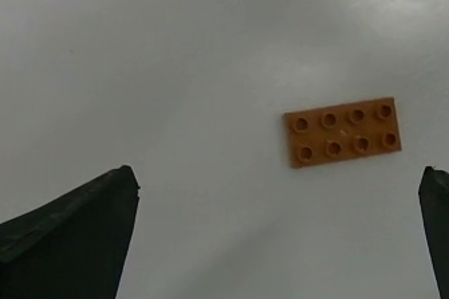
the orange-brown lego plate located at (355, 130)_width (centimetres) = 3.2
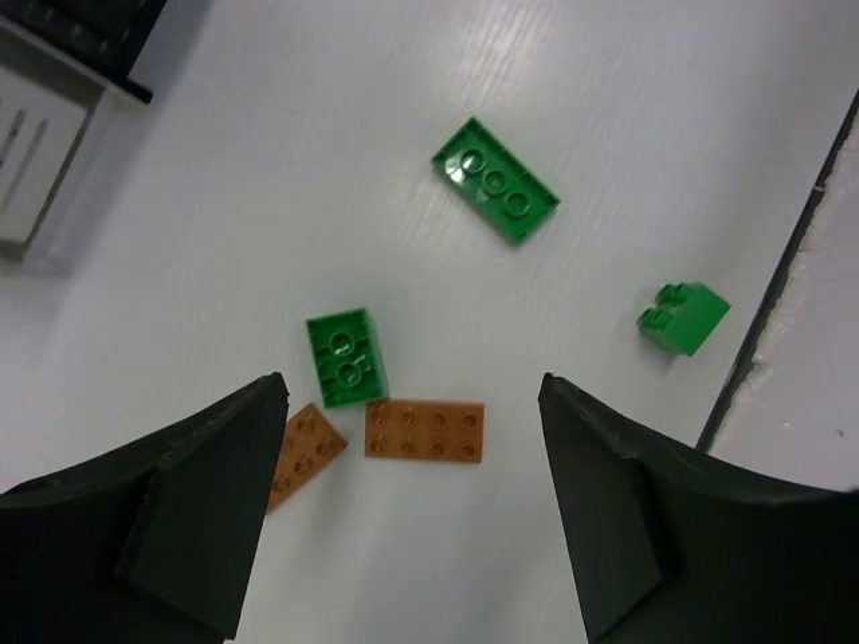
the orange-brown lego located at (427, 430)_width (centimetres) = 3.1
